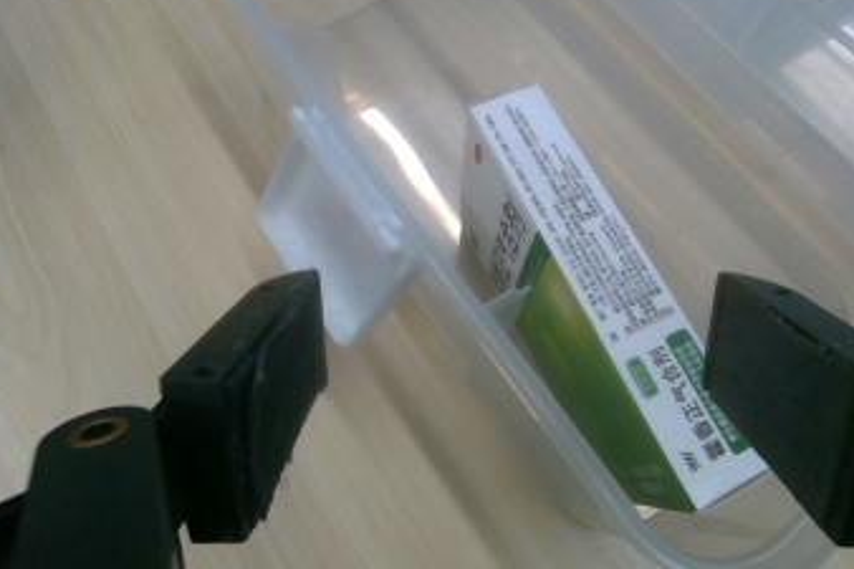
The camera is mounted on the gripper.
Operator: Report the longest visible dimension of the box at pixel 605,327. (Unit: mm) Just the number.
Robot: 135
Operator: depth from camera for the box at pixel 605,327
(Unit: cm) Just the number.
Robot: 15.6
